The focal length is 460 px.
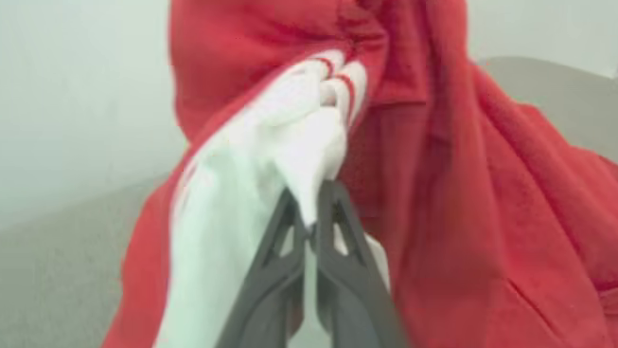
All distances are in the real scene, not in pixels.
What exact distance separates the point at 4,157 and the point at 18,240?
18.7 cm

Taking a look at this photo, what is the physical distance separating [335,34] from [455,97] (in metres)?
0.043

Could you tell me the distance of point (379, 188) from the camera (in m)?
0.158

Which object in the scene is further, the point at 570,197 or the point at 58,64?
the point at 58,64

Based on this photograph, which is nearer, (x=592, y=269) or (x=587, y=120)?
(x=592, y=269)

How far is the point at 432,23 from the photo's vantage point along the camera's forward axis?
13.6cm

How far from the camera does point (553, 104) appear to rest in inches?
18.06

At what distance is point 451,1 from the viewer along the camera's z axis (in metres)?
0.134

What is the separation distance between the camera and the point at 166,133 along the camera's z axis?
496 millimetres

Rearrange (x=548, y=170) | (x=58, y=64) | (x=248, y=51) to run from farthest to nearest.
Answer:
(x=58, y=64) → (x=548, y=170) → (x=248, y=51)

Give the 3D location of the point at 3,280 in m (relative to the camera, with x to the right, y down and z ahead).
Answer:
(-0.161, 0.056, 0.235)

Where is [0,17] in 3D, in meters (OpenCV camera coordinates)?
(-0.252, -0.128, 0.367)

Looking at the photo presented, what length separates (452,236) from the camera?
0.159 meters

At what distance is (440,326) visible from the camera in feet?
0.559

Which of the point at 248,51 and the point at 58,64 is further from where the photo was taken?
the point at 58,64

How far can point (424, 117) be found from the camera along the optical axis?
14.7 cm

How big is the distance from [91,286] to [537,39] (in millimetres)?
892

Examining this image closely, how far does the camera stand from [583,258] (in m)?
0.181

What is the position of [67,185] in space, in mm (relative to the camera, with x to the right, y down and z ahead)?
(-243, 12, 455)

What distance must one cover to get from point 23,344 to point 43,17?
298 mm

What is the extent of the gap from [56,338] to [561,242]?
22.1cm

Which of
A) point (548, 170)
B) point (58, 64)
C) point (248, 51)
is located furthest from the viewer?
point (58, 64)
